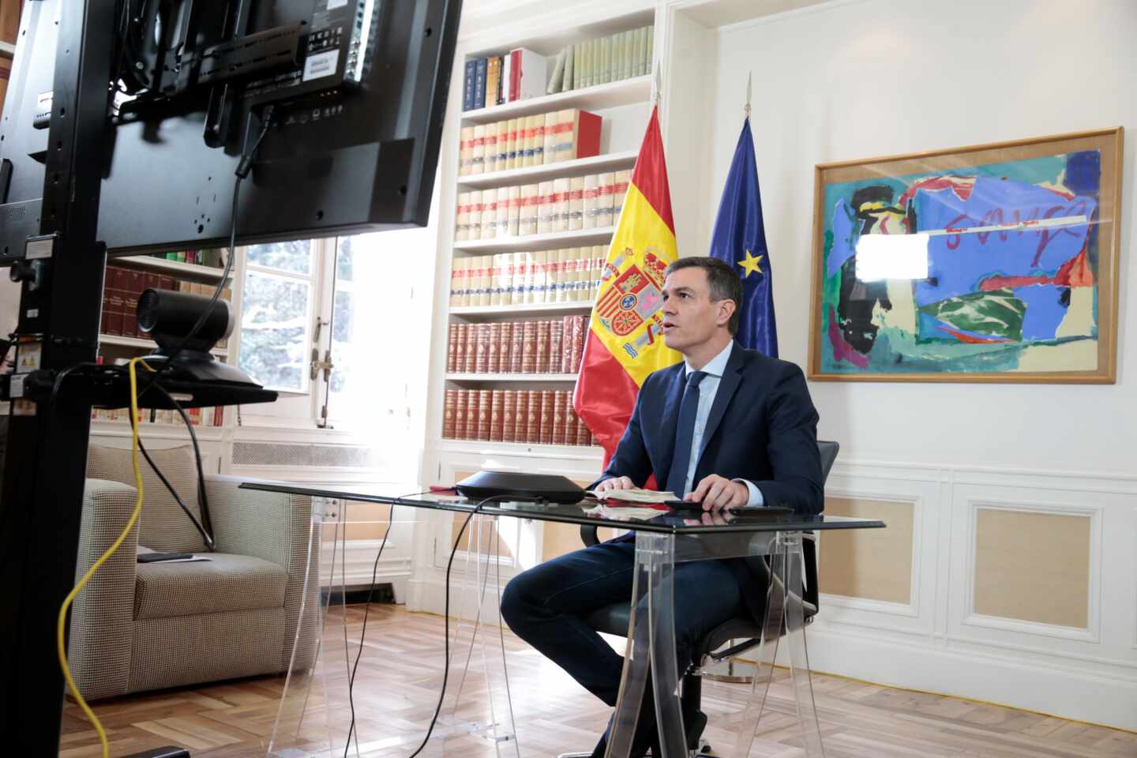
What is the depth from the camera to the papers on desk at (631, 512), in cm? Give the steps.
Edge pixels: (583, 510), (667, 513)
Actual size parallel to the image plane ≈ 13.5 cm
Size in pixels = sqrt((667 - 583)^2 + (513 - 510)^2) = 84 px
Focal length ≈ 1040 px
Distance = focal length * actual size / size in pixels = 1040 * 13.5 / 84 = 167.1 cm
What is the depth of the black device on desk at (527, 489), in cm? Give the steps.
Edge pixels: (453, 487), (585, 491)
Actual size parallel to the image plane ≈ 23.3 cm
Size in pixels = sqrt((585 - 453)^2 + (491 - 487)^2) = 132 px
Distance = focal length * actual size / size in pixels = 1040 * 23.3 / 132 = 183.6 cm
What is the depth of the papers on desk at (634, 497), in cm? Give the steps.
Edge pixels: (588, 493), (677, 497)
Actual size parallel to the image plane ≈ 16.9 cm
Size in pixels = sqrt((677 - 588)^2 + (497 - 493)^2) = 89 px
Distance = focal length * actual size / size in pixels = 1040 * 16.9 / 89 = 197.5 cm
